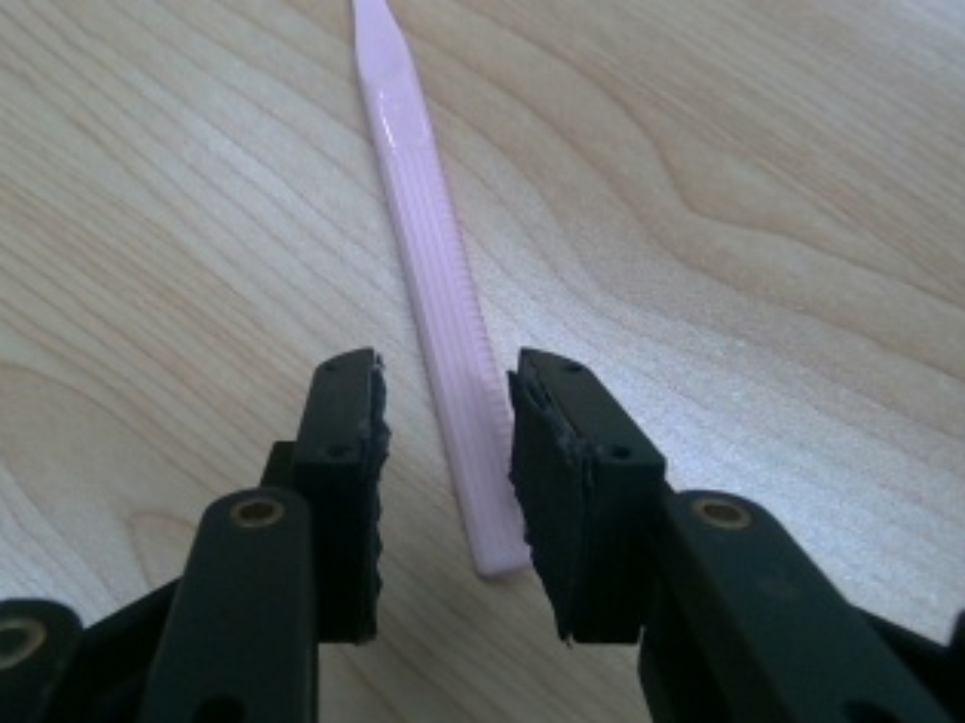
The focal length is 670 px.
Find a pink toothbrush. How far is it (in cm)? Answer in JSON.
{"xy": [476, 421], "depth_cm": 13.0}
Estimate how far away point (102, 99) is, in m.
0.158
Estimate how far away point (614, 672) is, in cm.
11.7
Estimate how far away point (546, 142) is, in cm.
14.3
